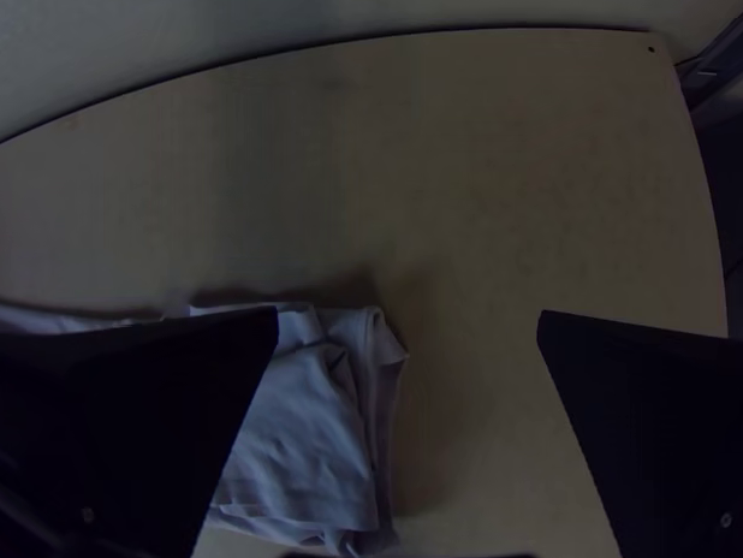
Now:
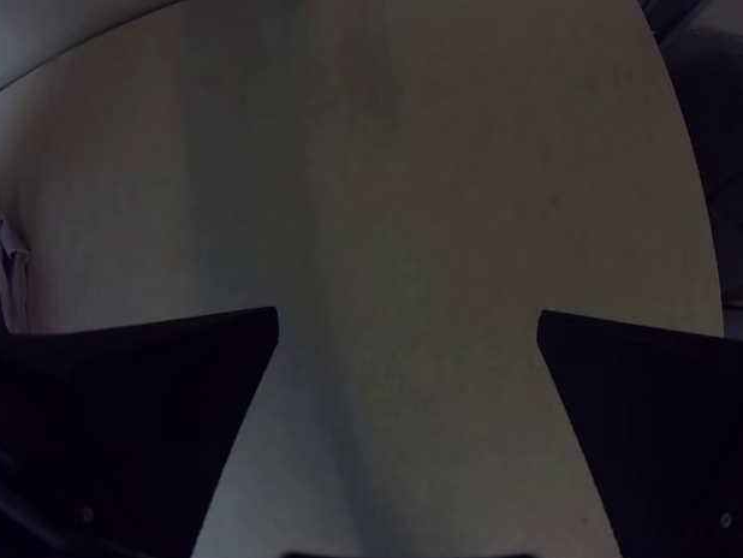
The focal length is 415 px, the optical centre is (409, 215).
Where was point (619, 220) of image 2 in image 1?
hidden
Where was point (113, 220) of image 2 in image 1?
[143, 304]
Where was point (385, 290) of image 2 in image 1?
[418, 399]
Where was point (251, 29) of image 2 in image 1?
[284, 114]
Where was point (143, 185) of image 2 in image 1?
[174, 274]
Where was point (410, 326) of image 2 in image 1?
[440, 430]
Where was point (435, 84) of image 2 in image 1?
[477, 195]
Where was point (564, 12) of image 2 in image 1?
[610, 110]
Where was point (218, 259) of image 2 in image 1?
hidden
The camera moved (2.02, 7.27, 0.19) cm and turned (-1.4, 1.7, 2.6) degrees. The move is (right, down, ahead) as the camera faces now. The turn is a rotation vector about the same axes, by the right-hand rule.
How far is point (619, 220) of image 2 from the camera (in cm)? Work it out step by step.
Same point in image 1: hidden, so can't triangulate
Estimated depth ≈ 28.0 cm
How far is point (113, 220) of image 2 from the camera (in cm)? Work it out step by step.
Same point in image 1: (143, 304)
Lens distortion: too large to triangulate
Estimated depth ≈ 27.9 cm
